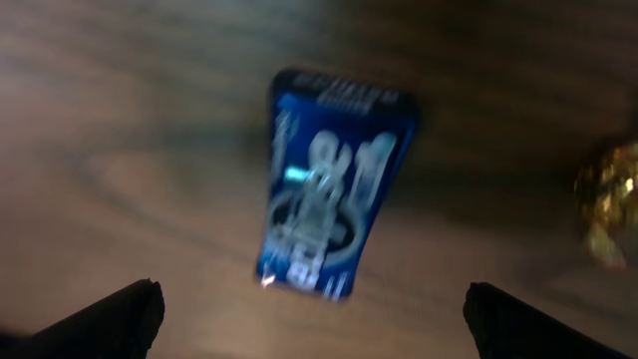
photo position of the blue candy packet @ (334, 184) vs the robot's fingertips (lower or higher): higher
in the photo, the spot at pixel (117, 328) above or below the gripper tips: below
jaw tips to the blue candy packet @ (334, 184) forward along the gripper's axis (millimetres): 7
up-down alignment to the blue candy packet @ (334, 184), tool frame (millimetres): 30 up
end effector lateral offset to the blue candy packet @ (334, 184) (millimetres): 4 to the right
